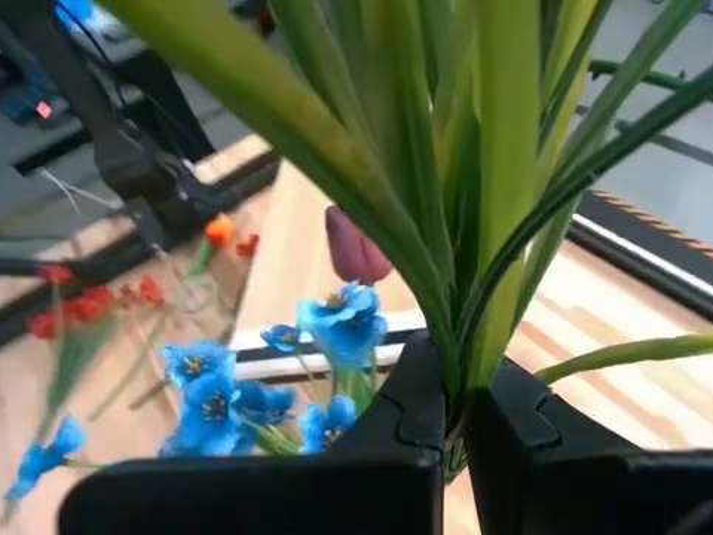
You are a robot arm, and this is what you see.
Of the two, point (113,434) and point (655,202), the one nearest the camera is point (113,434).
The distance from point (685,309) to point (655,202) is 1.420 meters.
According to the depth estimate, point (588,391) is 0.449 meters from the camera.
